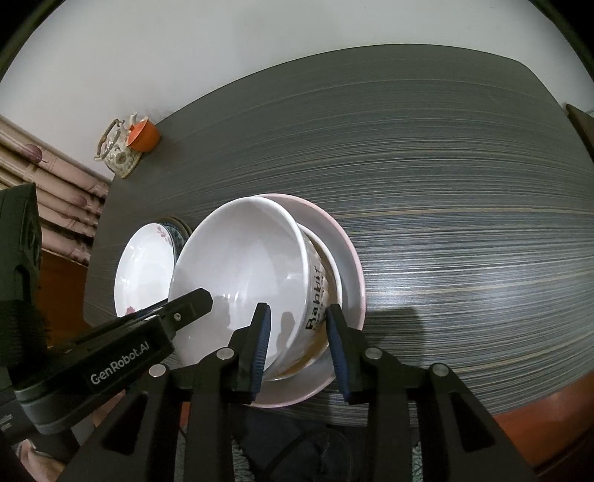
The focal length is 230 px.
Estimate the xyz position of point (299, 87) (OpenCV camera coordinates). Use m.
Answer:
(0.007, -0.248, 0.281)

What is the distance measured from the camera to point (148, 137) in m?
0.384

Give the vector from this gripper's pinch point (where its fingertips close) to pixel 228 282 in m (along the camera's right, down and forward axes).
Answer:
(-0.051, -0.013, 0.037)

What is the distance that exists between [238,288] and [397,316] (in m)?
0.118

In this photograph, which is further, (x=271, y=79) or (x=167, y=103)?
(x=167, y=103)

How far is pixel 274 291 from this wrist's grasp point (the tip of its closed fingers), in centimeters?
3.2

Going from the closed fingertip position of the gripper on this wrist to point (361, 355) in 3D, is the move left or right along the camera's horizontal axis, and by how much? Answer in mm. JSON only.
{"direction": "right", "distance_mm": 23}

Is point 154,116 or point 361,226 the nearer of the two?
point 361,226

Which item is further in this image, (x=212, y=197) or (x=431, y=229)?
(x=212, y=197)

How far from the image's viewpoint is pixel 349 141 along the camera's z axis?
0.209m

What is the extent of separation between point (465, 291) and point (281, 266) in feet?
0.442

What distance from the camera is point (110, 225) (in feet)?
1.275

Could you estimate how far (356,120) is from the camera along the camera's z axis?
21.6 cm

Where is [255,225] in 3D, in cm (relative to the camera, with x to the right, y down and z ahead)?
(-2.6, -1.6, 14.6)

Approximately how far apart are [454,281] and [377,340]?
0.231 feet

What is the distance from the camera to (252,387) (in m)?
0.065

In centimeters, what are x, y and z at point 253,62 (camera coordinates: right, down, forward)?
(-8.2, -37.8, 33.5)

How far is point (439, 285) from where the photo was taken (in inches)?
5.37

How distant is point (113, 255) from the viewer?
33.4 cm

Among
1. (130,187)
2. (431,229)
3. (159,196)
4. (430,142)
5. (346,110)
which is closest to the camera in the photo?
(431,229)

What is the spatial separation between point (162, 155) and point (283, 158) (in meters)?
0.307

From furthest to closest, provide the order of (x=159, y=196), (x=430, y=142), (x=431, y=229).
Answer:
1. (x=159, y=196)
2. (x=430, y=142)
3. (x=431, y=229)

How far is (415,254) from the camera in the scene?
5.94 inches

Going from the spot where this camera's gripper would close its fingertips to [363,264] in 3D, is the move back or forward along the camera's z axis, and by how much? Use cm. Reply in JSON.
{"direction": "forward", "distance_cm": 3.5}

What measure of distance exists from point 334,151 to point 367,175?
47mm

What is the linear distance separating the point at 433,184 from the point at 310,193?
0.112 metres

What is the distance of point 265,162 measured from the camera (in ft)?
0.789
